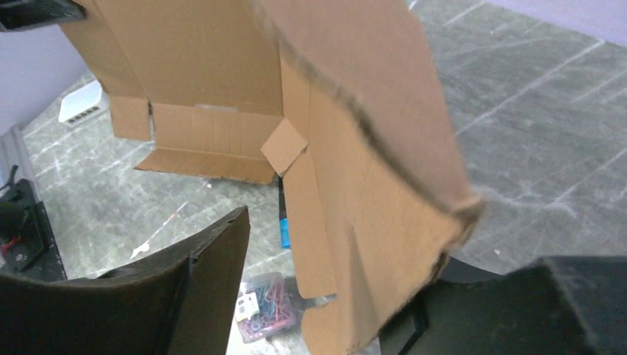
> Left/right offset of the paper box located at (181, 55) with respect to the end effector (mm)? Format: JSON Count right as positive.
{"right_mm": -148}
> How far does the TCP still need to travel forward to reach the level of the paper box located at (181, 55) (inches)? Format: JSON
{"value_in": 9.8}
